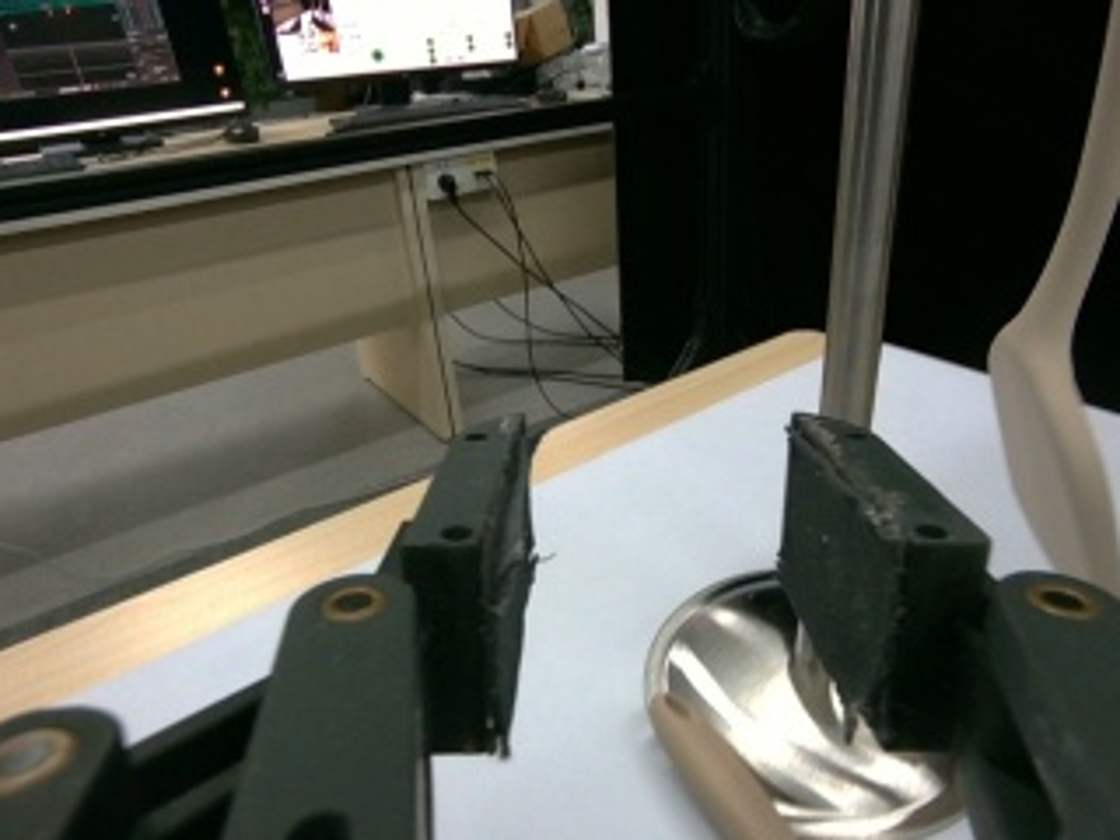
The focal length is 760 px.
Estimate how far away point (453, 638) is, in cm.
7.6
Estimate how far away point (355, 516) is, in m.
0.49
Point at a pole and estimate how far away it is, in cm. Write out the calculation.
Position in the image: (869, 194)
Endpoints: (838, 209), (894, 214)
Span in the image = √((894 - 838)² + (214 - 209)²) = 56 px
True span ≈ 1.6 cm
Distance = focal length · true span / span in the image = 760 · 1.6 / 56 = 21.7 cm
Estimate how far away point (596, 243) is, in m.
1.89
